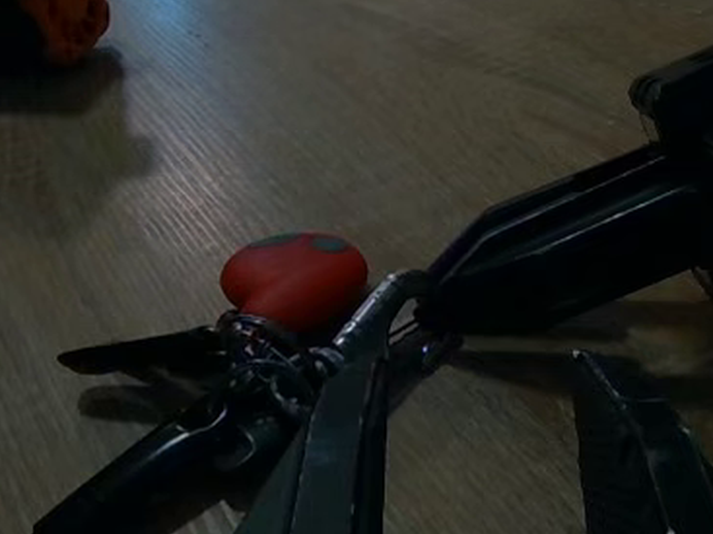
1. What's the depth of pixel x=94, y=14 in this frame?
38.5 cm from the camera.
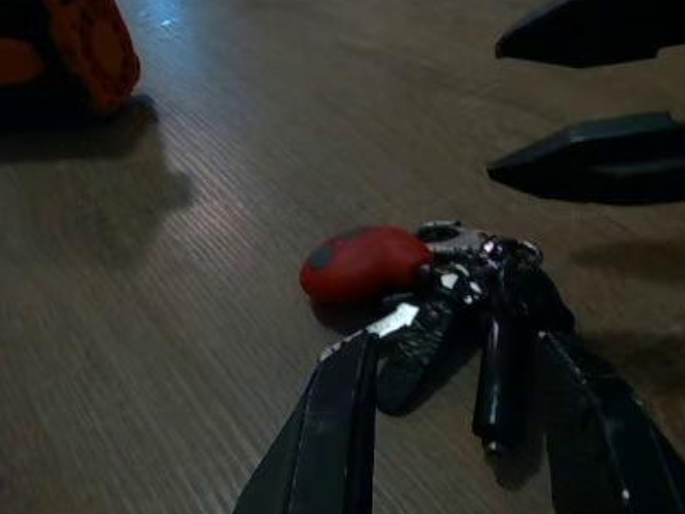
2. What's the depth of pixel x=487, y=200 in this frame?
28.6 cm from the camera.
